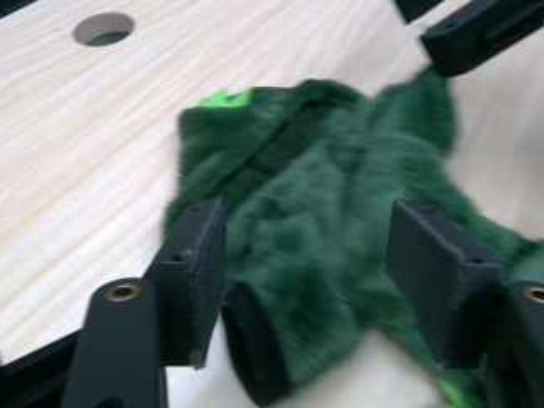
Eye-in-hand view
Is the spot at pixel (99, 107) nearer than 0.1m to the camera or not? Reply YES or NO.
NO.
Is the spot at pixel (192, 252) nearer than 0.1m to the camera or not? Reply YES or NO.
YES.
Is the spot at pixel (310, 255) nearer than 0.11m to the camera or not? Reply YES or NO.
NO.
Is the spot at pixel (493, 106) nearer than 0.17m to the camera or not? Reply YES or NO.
NO.
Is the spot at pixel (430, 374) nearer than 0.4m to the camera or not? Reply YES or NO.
YES.
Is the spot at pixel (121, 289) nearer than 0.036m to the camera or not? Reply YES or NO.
NO.
